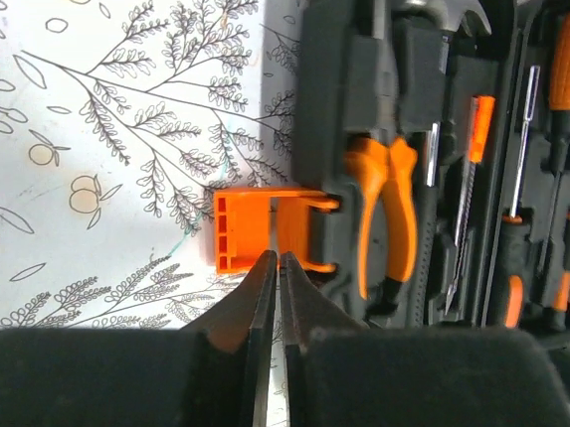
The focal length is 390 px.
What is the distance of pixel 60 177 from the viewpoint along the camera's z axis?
0.425ft

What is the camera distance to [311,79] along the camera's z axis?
15.6cm

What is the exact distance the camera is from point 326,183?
155mm

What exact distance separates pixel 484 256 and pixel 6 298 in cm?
25.8

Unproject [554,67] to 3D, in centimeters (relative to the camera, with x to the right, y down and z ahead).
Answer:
(17.9, -9.7, 25.2)

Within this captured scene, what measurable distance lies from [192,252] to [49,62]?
8.6 cm

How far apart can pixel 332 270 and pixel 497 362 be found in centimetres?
14.1

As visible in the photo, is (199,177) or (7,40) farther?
(199,177)

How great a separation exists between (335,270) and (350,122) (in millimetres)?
65

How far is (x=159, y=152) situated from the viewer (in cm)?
14.8

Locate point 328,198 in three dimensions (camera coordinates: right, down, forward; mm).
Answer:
(18, -7, 163)

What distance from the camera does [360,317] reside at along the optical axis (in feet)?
0.630

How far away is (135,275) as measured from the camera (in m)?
0.151

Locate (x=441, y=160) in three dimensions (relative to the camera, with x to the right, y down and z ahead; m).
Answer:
(0.089, -0.030, 0.219)

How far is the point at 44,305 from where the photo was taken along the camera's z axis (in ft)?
0.439

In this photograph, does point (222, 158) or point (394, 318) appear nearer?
point (222, 158)

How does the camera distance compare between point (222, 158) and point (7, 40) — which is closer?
point (7, 40)

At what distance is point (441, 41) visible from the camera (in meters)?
0.192

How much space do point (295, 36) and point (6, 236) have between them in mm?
139

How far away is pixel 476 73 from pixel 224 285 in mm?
182

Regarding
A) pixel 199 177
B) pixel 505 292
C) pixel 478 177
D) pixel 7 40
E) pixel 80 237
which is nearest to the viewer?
pixel 7 40

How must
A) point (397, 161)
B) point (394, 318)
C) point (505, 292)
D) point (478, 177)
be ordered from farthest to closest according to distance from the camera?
point (505, 292)
point (478, 177)
point (394, 318)
point (397, 161)

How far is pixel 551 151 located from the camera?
0.268 m
